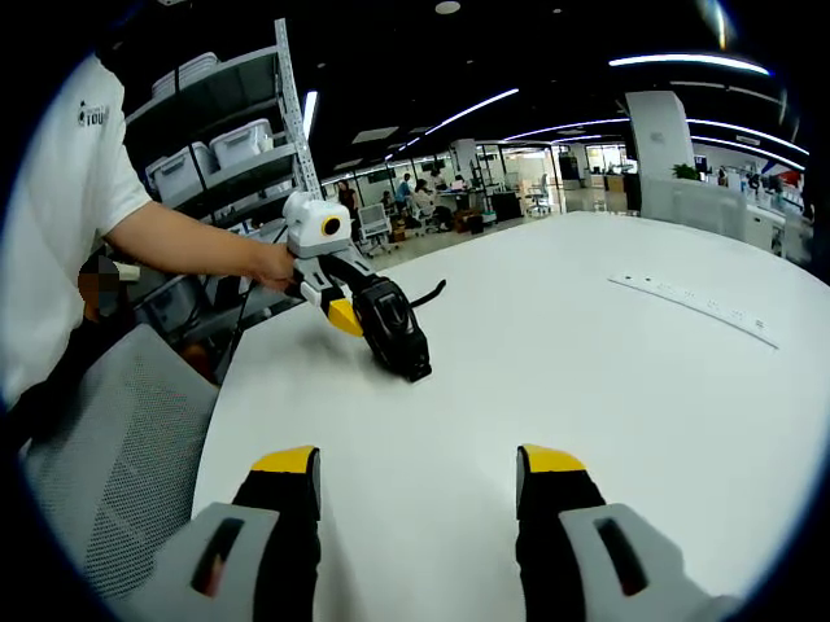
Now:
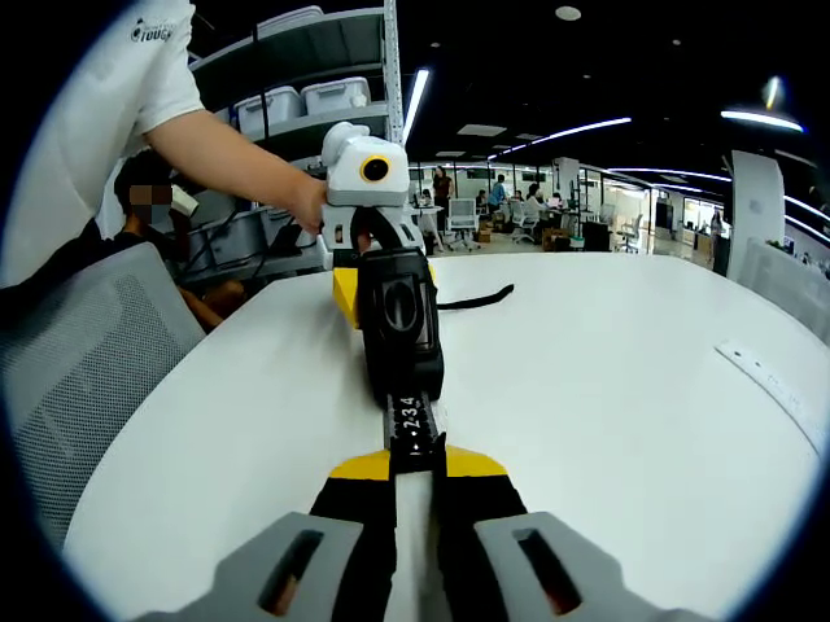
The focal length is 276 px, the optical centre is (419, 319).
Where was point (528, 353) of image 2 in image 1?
[469, 322]
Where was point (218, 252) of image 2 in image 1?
[165, 320]
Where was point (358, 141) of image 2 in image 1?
[312, 206]
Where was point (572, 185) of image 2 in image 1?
[472, 165]
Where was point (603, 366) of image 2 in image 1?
[520, 315]
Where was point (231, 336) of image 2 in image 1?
[241, 381]
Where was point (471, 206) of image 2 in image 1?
[380, 210]
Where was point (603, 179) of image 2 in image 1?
[502, 149]
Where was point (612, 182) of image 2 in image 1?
[511, 149]
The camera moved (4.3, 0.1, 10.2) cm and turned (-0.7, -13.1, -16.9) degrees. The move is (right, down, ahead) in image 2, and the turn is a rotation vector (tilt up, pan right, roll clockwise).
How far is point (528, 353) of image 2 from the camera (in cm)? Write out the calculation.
Same point in image 1: (469, 322)
Lens distortion: small
Corrected for the turn = (469, 322) rotated by (0.7, 13.1, 16.9) degrees = (534, 344)
Disparity in y = 344 − 353 = -9 px, too small to triangulate
Depth by eye ≈ 20.1 cm
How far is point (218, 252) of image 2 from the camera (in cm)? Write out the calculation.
Same point in image 1: (165, 320)
Lens distortion: too large to triangulate
Depth by eye ≈ 110.5 cm
